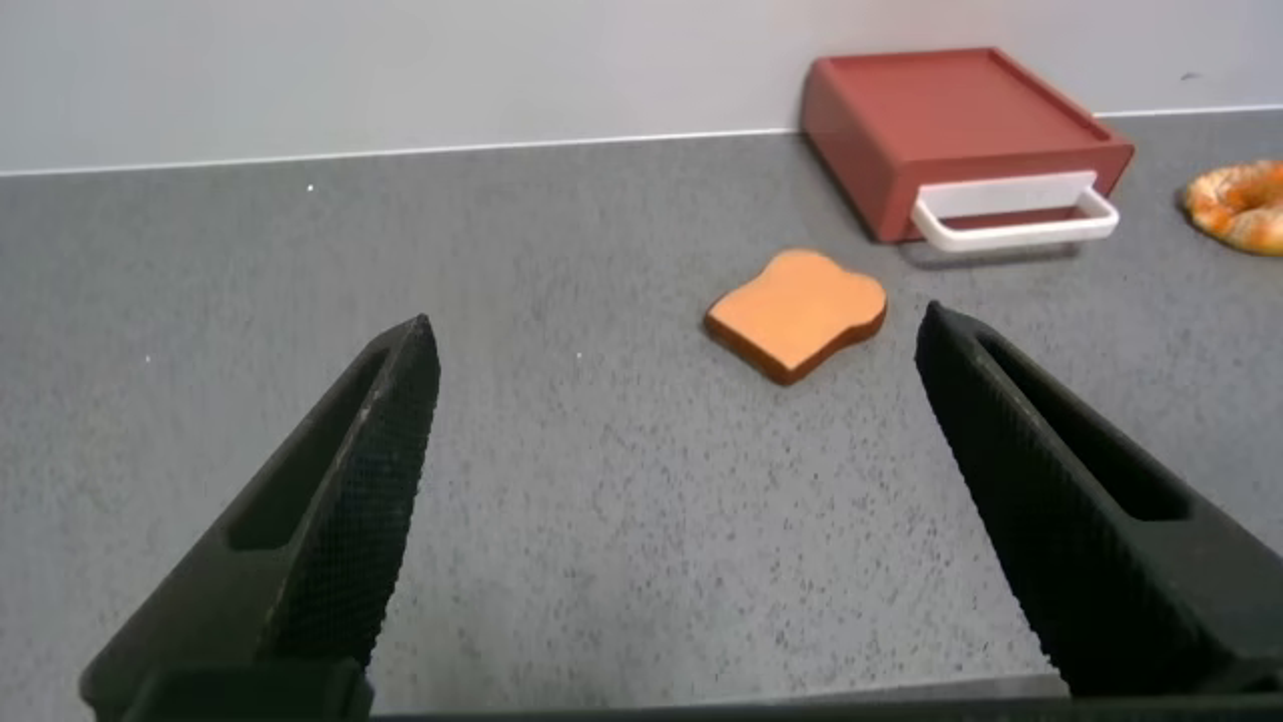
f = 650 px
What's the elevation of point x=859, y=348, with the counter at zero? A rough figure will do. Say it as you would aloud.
Zero centimetres
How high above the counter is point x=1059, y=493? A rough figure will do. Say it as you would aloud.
Twenty-five centimetres
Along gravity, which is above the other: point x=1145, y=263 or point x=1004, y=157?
Point x=1004, y=157
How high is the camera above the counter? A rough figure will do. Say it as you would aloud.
Thirty-three centimetres
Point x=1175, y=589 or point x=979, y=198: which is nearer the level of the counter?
Point x=979, y=198
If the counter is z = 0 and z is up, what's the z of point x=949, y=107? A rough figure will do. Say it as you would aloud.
Seven centimetres
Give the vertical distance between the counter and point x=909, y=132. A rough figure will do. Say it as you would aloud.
Seven centimetres
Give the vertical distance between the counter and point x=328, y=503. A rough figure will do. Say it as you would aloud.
Twenty-five centimetres
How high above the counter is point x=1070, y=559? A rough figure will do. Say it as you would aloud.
Twenty-five centimetres
